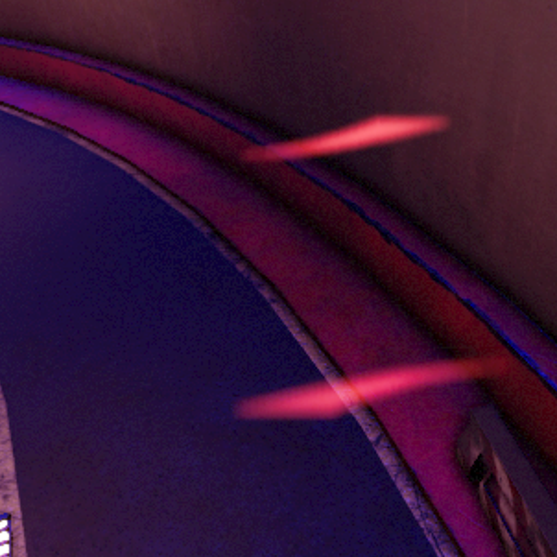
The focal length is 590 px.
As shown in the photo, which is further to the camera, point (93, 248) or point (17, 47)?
point (17, 47)

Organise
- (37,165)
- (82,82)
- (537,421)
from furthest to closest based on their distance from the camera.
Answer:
(82,82)
(37,165)
(537,421)

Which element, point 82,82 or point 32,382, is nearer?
point 32,382

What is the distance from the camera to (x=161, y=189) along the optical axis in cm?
1512

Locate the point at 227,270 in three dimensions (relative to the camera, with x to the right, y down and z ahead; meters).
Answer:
(-0.93, -0.20, 12.07)

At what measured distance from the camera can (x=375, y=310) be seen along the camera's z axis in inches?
407

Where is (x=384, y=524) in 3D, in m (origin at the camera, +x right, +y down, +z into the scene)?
(1.37, 3.05, 7.42)

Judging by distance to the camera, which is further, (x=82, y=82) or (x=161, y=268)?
(x=82, y=82)

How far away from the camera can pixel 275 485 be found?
8.09 m

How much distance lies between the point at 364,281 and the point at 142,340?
4.07 meters

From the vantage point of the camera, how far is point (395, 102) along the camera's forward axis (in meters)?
9.24

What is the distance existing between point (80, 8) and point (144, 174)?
7044 mm

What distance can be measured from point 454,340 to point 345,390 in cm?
187

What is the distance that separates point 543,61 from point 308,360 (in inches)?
227

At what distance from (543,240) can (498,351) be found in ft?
5.58

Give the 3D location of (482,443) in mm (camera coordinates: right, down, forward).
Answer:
(2559, 2036, 7173)

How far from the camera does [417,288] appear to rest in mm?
9543

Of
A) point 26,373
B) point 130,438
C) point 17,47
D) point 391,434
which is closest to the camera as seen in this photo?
point 391,434

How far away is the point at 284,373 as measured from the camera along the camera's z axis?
966cm

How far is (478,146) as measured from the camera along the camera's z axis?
7.71 meters

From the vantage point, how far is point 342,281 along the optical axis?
36.5ft

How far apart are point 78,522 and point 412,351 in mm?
5229

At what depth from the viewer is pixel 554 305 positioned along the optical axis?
23.9ft
